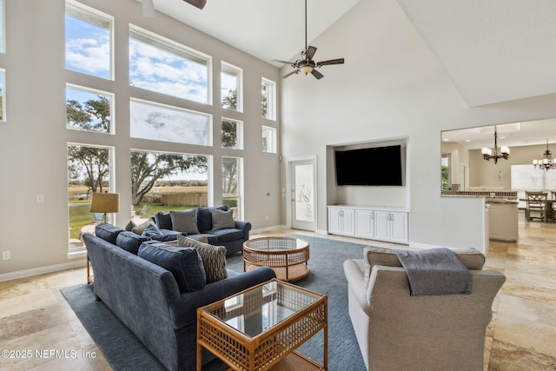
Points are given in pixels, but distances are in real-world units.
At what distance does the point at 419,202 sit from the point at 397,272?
4.36 metres

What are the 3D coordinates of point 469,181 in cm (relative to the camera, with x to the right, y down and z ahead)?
(706, -16, 961)

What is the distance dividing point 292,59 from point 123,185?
18.2ft

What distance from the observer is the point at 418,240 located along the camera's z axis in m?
5.36

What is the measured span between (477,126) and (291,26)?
179 inches

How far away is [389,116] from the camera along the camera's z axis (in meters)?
5.70

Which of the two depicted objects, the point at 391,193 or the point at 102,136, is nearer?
the point at 102,136

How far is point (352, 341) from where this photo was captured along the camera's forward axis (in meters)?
2.19

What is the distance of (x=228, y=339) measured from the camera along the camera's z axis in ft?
5.05

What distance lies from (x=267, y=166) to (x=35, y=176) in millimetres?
4857

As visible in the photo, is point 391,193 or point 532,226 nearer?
point 391,193

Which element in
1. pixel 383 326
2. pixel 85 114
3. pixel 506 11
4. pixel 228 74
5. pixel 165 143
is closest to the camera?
pixel 383 326

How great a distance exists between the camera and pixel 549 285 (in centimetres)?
338

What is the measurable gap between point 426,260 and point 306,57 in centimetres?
352

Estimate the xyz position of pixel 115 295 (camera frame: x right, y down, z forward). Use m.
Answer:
(-1.57, 1.06, 2.51)

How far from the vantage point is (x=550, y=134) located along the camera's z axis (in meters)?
6.97

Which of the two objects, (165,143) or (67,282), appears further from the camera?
(165,143)

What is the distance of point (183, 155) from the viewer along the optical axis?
5.79 metres

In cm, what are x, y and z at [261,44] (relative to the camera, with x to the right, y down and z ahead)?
(-43, -360, 666)

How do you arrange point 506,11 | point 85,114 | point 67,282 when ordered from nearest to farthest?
point 506,11 < point 67,282 < point 85,114

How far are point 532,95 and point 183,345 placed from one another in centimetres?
574

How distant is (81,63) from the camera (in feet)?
14.4

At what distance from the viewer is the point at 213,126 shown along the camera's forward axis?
6184 millimetres
